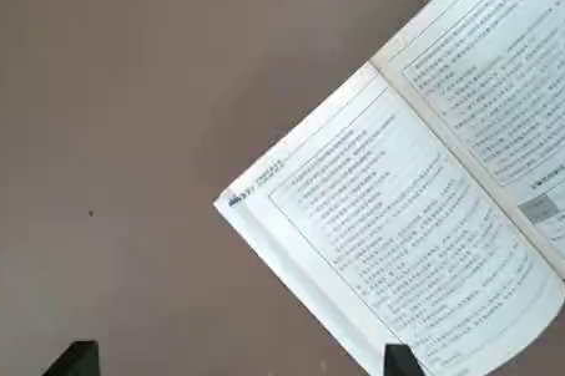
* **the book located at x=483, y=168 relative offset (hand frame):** Right 17 cm, then up 4 cm, then forward 22 cm
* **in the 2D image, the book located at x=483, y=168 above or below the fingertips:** Above
